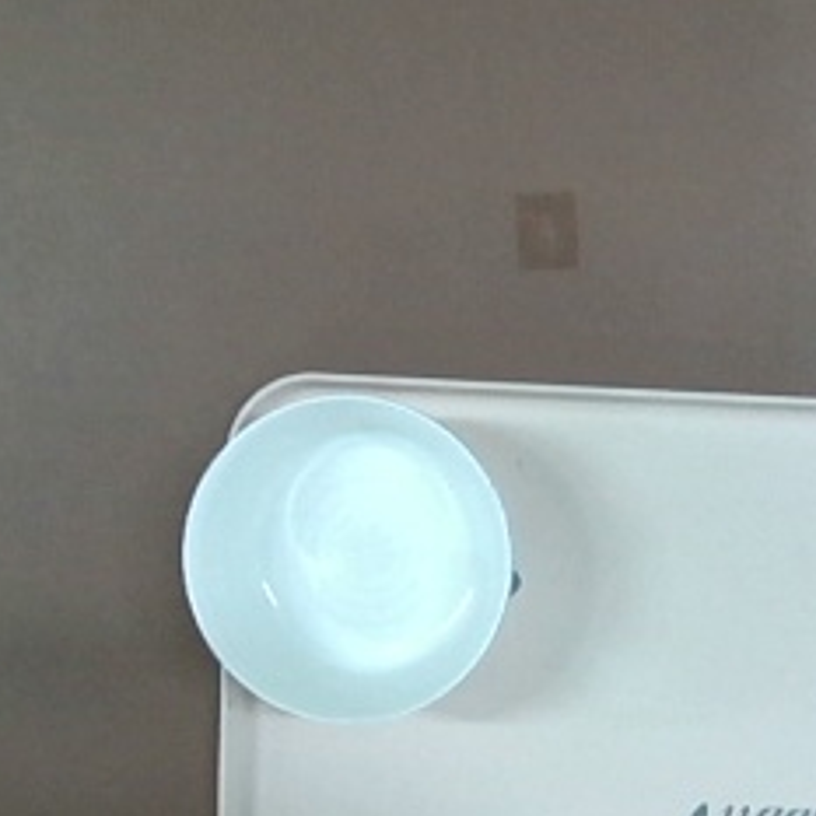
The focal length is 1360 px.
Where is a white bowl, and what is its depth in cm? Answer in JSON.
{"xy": [344, 555], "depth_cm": 53.1}
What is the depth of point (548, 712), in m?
0.551
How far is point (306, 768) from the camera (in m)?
0.554
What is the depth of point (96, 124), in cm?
53.1
